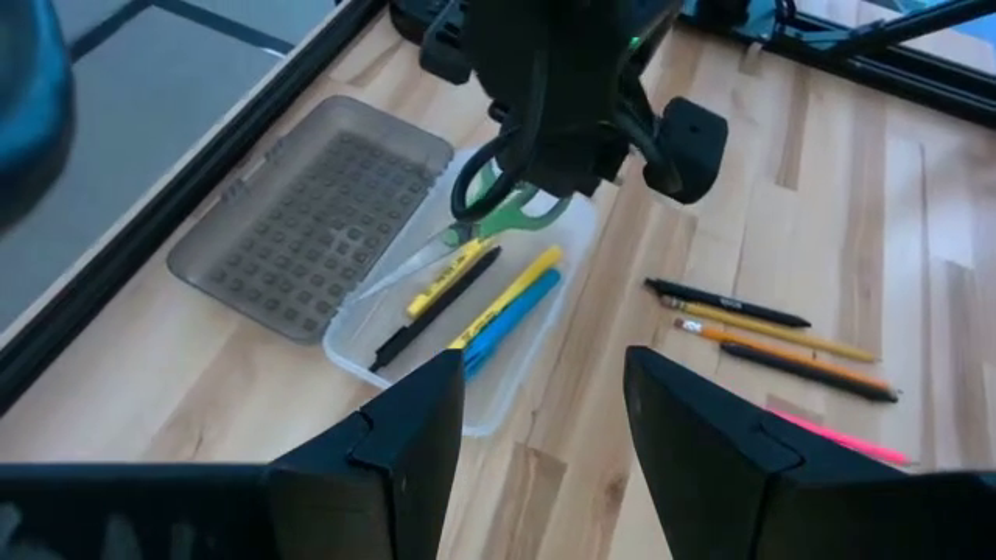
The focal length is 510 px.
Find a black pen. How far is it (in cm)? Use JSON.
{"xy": [406, 335], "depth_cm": 38.3}
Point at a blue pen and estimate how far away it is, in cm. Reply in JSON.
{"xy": [486, 343], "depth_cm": 37.9}
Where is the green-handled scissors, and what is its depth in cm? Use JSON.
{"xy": [506, 218], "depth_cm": 32.9}
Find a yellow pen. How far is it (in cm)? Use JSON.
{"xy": [548, 259], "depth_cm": 42.2}
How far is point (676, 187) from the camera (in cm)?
28.6
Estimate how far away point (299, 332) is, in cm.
37.5
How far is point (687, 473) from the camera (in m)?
0.08
